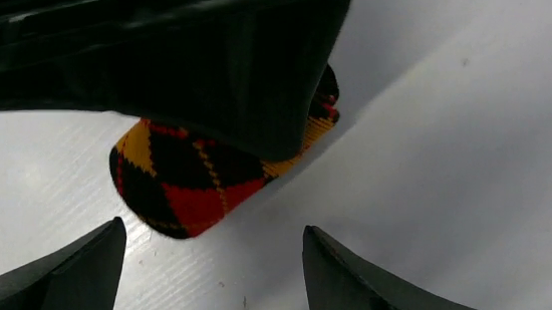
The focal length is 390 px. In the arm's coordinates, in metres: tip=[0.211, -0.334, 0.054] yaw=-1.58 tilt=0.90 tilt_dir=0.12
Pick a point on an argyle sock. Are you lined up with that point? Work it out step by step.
Argyle sock: at (196, 184)
Going straight down, the gripper lands at: (231, 224)
Gap right in the image ~ -0.005 m
Gap up in the image ~ 0.019 m
Image right, in the arm's axes = (cos(yaw), sin(yaw)) = (cos(-1.58), sin(-1.58)) = (-0.009, -1.000)
Image up, in the arm's axes = (-sin(yaw), cos(yaw)) = (1.000, -0.009)
Move = gap right * image right + gap up * image up = -0.005 * (-0.009, -1.000) + 0.019 * (1.000, -0.009) = (0.019, 0.005) m
New position = tip + move = (0.211, -0.334) + (0.019, 0.005) = (0.230, -0.329) m
Distance to move = sqrt(0.019**2 + 0.005**2) = 0.01965 m
Lined up (within 0.02 m)? 0.01965 < 0.02, so yes
